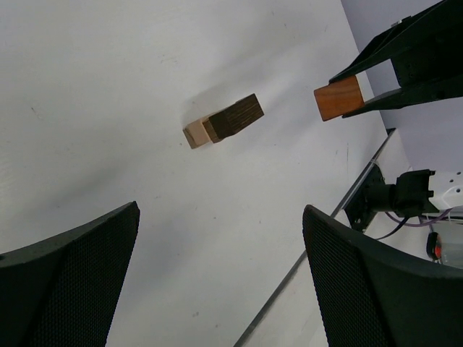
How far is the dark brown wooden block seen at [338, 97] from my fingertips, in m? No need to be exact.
about 0.17 metres
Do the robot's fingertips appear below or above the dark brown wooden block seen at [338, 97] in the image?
below
